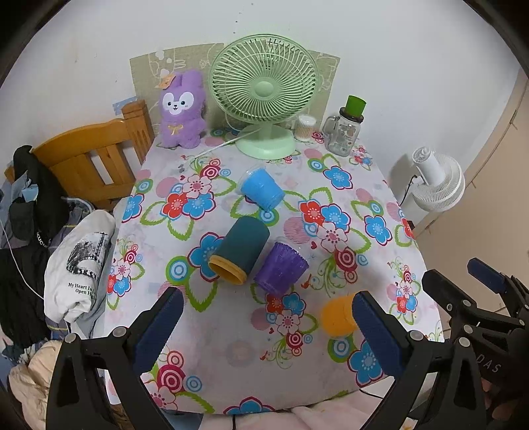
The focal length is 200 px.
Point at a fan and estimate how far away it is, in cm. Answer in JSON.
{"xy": [263, 78], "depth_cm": 29.7}
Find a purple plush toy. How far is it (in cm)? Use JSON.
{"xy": [182, 100], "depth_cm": 42.2}
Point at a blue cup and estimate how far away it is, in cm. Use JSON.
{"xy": [256, 184], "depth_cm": 39.2}
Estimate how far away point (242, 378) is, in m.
0.256
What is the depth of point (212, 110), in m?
0.539
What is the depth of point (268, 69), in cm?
28.4
